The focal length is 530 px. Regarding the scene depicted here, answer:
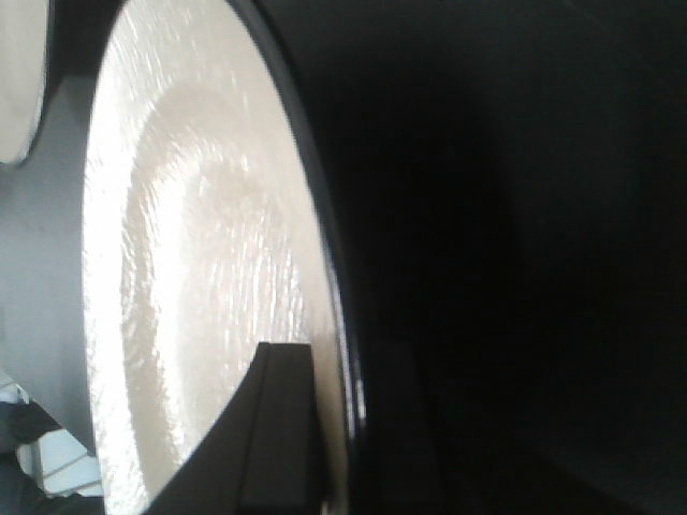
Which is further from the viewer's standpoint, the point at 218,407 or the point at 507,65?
the point at 218,407

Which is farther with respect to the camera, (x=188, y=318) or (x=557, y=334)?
(x=188, y=318)

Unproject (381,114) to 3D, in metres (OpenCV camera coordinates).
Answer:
(0.012, -0.039, 0.161)

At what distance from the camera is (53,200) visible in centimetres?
39.0

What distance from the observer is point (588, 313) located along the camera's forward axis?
0.410ft

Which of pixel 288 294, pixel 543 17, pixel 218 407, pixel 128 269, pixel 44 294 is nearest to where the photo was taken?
pixel 543 17

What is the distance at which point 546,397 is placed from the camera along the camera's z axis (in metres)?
0.135

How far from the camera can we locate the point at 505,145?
0.135 m

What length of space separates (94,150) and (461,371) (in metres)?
0.163

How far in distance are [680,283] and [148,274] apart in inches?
7.12

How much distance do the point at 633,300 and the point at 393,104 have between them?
8.3 cm

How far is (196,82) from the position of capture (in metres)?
0.151

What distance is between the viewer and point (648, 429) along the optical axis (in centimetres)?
11.9

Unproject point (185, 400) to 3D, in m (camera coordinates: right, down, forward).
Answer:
(-0.061, 0.062, 0.208)

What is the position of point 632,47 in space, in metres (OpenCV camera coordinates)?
(0.061, -0.041, 0.112)

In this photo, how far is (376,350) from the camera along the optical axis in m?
0.089

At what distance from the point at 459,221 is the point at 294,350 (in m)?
0.066

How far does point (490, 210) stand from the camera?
0.140 m

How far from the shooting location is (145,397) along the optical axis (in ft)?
0.717

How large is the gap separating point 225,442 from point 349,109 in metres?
0.119

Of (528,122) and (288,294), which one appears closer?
(528,122)

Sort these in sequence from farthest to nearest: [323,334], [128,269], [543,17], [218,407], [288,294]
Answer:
[128,269]
[218,407]
[288,294]
[543,17]
[323,334]

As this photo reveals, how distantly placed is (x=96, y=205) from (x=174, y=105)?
0.250 feet
